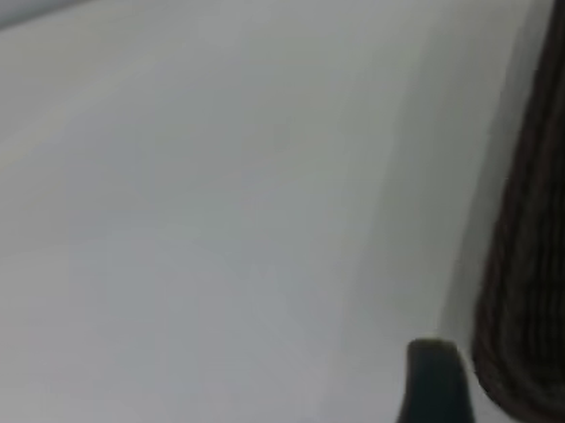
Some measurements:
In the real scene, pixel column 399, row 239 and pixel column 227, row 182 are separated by 4 inches, point to point.
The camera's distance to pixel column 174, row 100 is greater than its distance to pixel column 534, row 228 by 6 inches.
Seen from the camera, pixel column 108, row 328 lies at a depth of 19 inches.
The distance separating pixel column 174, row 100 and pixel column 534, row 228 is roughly 10 inches.
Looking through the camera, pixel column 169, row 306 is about 19 inches away.
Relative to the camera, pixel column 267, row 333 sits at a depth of 19 inches.
